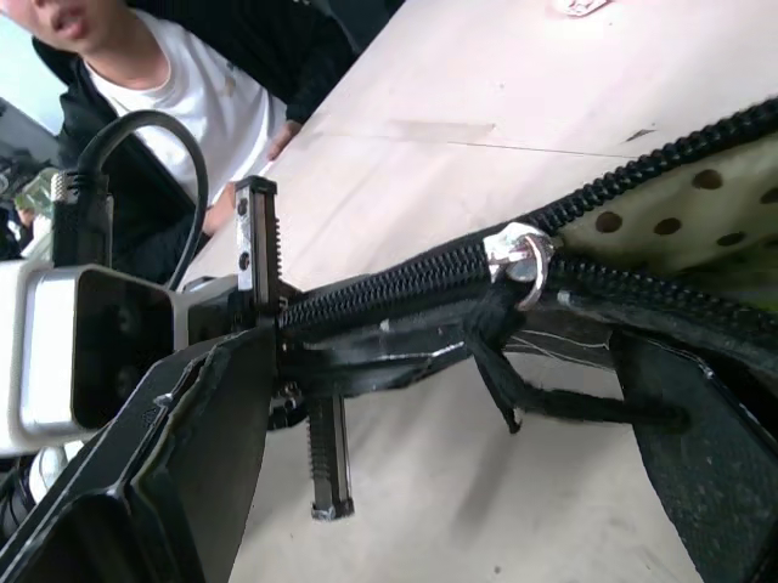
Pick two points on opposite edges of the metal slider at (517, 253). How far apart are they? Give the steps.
Real size: about 1.3 cm
Edge pixels: (503, 228), (541, 294)
Size in the image = sqrt((541 - 503)^2 + (294 - 228)^2) = 76 px
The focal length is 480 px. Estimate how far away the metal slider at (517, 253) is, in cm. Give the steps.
Distance = focal length * real size / size in the image = 480 * 1.3 / 76 = 8.2 cm
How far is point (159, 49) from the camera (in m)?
0.79
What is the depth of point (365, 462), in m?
0.24
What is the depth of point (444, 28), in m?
0.49
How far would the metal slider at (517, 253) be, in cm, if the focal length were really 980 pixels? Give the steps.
Distance = focal length * real size / size in the image = 980 * 1.3 / 76 = 16.8 cm
